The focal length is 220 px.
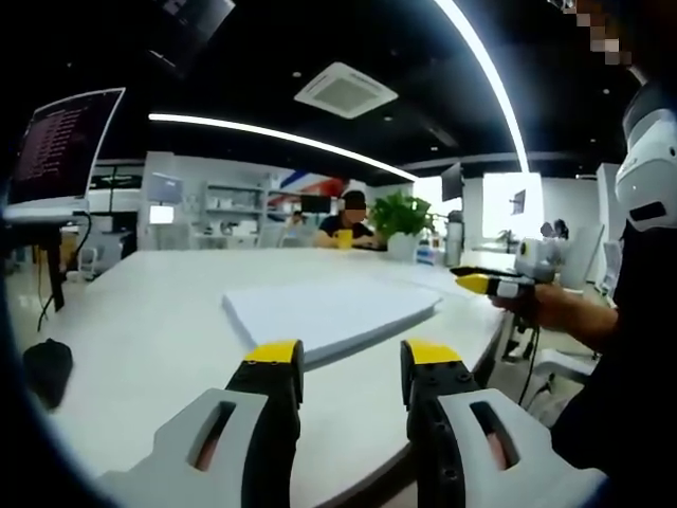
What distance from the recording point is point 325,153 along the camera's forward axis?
5.29 meters

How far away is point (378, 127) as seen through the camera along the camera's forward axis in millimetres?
3692

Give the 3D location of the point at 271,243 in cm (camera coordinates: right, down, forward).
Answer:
(-93.0, -5.4, 256.7)

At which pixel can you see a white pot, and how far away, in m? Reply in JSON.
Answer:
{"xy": [402, 249], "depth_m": 0.988}

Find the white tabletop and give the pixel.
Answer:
[159,307]

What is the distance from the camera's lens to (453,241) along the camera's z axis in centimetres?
83.4

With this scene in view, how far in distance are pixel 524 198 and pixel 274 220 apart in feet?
17.05

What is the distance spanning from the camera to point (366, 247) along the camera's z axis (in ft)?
4.91

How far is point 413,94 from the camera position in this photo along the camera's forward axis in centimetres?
254.0

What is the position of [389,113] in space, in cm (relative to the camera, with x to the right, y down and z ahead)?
(65.4, -216.1, 308.9)

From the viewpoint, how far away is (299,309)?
0.30 m

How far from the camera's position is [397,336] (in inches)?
10.41

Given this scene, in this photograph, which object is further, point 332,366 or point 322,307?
point 322,307

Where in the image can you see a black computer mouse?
(48, 370)

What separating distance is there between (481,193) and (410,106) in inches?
135.03

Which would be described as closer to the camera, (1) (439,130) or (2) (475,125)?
(2) (475,125)

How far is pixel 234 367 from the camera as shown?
16.7cm

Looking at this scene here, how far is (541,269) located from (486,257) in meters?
1.05

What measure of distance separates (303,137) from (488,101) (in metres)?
3.45

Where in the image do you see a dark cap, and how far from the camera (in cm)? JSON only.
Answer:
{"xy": [354, 198], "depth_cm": 152.7}

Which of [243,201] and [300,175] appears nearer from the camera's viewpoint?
[243,201]
